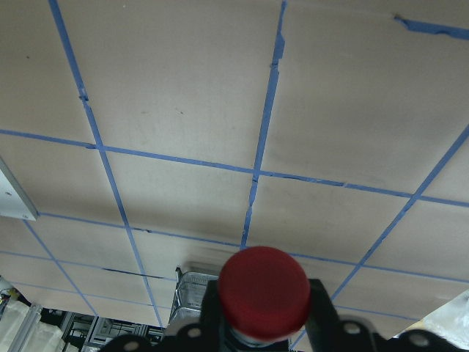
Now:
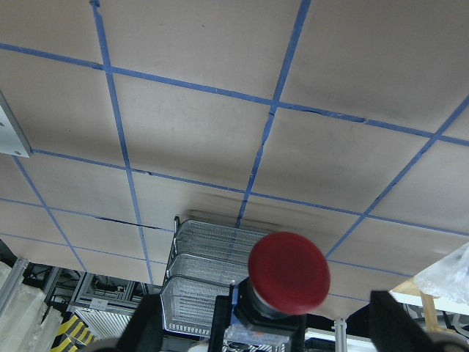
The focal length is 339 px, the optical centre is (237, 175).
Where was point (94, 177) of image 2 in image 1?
[97, 235]
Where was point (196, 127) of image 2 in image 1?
[186, 192]
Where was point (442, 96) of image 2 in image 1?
[414, 163]
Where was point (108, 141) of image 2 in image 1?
[106, 205]
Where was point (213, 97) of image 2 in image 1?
[199, 168]
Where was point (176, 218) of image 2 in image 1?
[178, 269]
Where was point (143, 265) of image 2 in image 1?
[150, 310]
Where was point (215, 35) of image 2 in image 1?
[194, 119]
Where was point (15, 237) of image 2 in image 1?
[28, 286]
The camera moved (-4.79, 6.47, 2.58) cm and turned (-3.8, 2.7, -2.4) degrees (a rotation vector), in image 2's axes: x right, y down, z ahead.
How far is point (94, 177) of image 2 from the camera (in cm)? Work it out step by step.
Match in image 1: (97, 235)
Lens distortion: small
Without the rotation = (97, 235) rotated by (3.8, -2.7, 2.4) degrees = (77, 207)
Disparity in y = 207 - 177 = 30 px
Pixels from centre = 207 - 175 = 32 px
Depth = (focal length · move down - pixels from centre · move ahead) / disparity = (339 · 6.47 - 32 · 2.58) / 30 = (2193.33 - 82.56) / 30 = 2110.77 / 30 = 70.4 cm
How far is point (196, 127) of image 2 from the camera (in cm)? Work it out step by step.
Match in image 1: (186, 192)
Lens distortion: small
Without the rotation = (186, 192) rotated by (3.8, -2.7, 2.4) degrees = (169, 167)
Disparity in y = 167 - 127 = 40 px
Pixels from centre = 167 - 175 = -8 px
Depth = (focal length · move down - pixels from centre · move ahead) / disparity = (339 · 6.47 - (-8) · 2.58) / 40 = (2193.33 - (-20.64)) / 40 = 2213.97 / 40 = 55.3 cm
